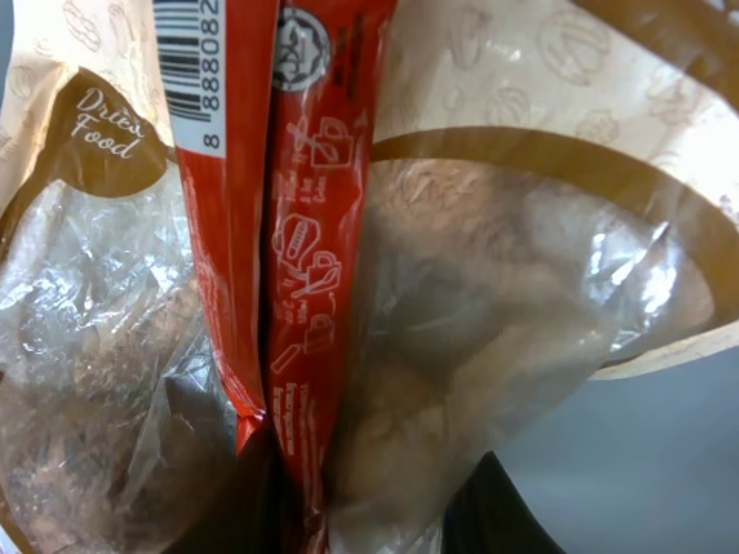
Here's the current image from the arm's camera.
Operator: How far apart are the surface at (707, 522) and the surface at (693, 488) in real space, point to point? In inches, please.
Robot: 0.4
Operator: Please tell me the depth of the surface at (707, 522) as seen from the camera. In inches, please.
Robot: 4.5
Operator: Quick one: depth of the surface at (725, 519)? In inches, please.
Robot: 4.4
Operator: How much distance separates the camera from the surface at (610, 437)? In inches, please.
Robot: 4.3
